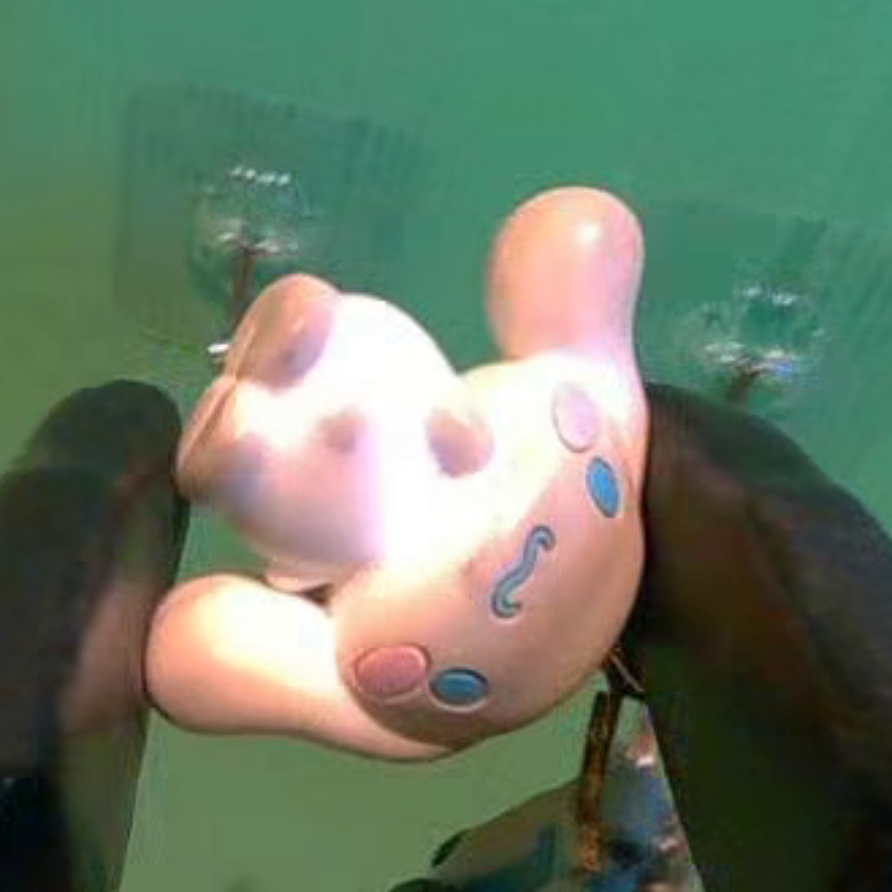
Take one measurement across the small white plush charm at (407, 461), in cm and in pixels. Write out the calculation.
Physical size ~ 3.6 cm
Endpoints: (185, 430), (639, 495)
Size in the image = sqrt((639 - 185)**2 + (495 - 430)**2) = 459 px
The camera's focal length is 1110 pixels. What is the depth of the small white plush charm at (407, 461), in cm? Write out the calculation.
Depth = focal length * physical size / size in the image = 1110 * 3.6 / 459 = 8.7 cm
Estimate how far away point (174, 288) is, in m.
0.224
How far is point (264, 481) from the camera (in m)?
0.084
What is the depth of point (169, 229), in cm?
21.7
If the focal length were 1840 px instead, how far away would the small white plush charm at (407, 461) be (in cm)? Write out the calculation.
Depth = focal length * physical size / size in the image = 1840 * 3.6 / 459 = 14.4 cm
